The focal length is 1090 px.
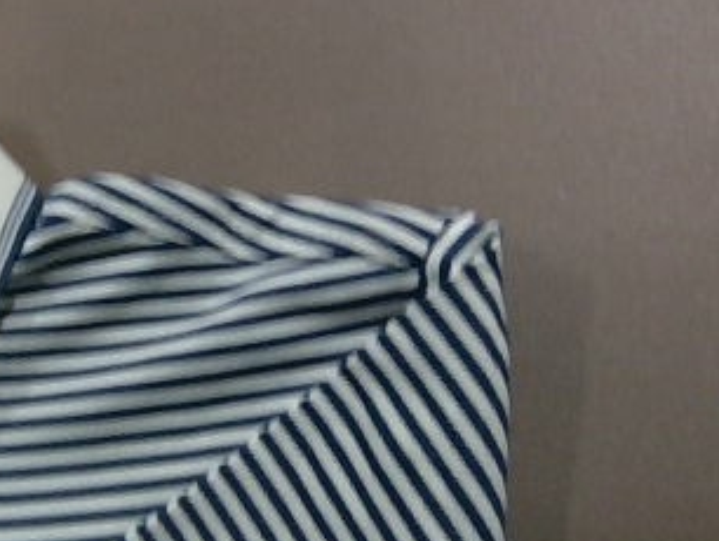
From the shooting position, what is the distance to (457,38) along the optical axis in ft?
0.921

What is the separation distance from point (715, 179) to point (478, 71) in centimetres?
6.2

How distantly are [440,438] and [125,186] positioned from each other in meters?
0.102

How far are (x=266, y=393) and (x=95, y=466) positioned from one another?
0.047m

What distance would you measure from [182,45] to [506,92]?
8.8 centimetres

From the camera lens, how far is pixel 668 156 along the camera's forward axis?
0.263 metres

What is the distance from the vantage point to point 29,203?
28.1cm

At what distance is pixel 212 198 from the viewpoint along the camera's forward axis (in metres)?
0.274

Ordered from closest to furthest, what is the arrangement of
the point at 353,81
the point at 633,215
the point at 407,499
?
the point at 407,499 → the point at 633,215 → the point at 353,81

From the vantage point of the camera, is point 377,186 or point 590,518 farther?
point 377,186

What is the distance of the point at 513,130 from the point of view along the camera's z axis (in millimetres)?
271

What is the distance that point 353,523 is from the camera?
0.241 meters

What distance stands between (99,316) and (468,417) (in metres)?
0.097

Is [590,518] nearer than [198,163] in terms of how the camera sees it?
Yes

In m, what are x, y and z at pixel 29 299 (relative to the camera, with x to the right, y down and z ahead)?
(-0.085, 0.008, 0.276)

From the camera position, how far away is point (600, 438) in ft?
0.811

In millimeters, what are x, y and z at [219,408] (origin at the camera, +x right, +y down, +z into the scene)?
(-34, 33, 259)

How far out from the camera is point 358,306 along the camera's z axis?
256 mm

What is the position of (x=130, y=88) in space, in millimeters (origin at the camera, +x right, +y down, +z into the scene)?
(-62, -49, 293)

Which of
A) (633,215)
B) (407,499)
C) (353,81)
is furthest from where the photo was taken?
(353,81)

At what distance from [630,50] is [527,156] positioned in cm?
3.6

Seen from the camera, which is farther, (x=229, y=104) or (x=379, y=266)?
(x=229, y=104)

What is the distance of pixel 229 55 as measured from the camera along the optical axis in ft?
0.954
